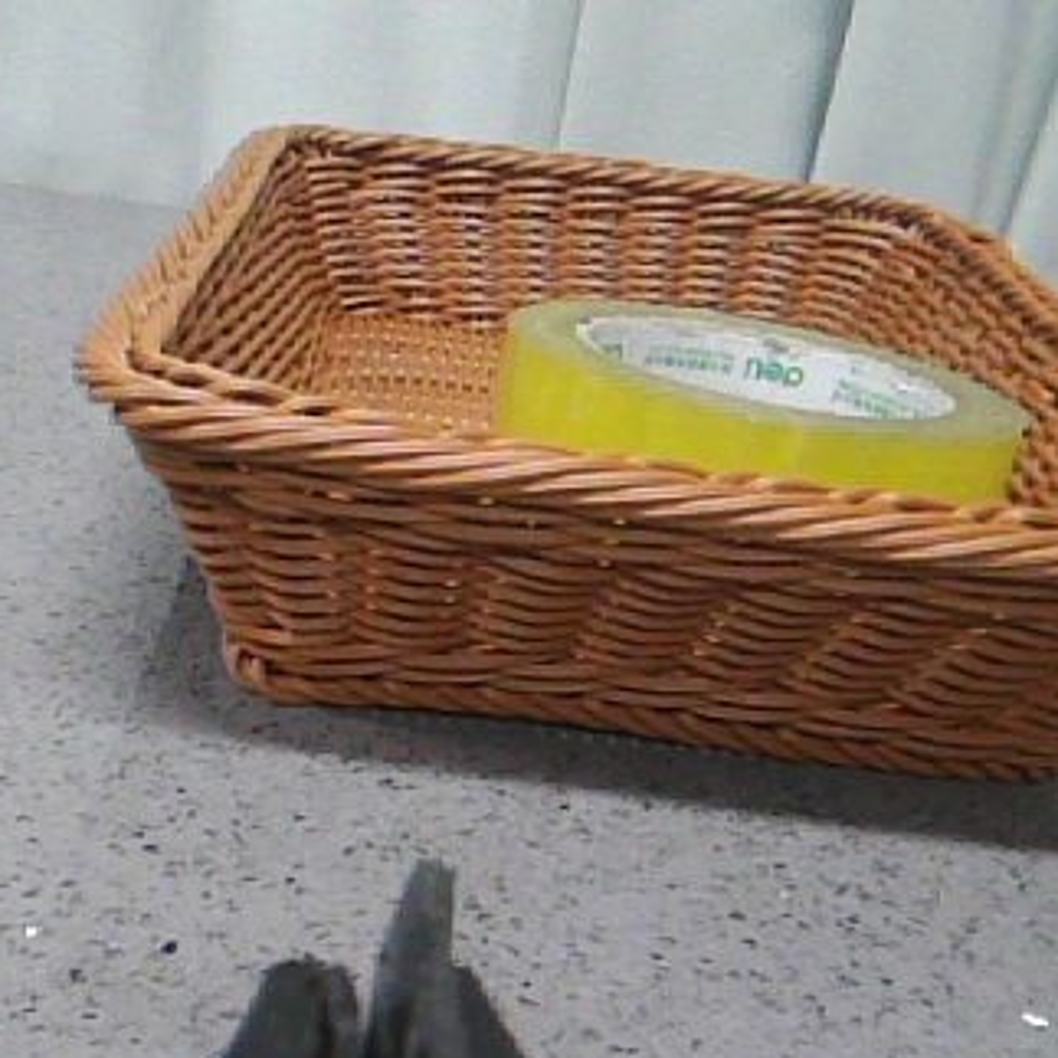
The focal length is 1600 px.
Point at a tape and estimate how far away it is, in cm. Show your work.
Location: (735, 411)
Edge pixels: (501, 359), (1020, 436)
Span in the image = sqrt((1020 - 501)**2 + (436 - 359)**2) = 525 px
Actual span ~ 10.4 cm
Distance from the camera = focal length * actual span / span in the image = 1600 * 10.4 / 525 = 31.7 cm
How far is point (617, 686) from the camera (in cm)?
31.1
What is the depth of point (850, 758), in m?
0.324
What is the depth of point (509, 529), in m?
0.275
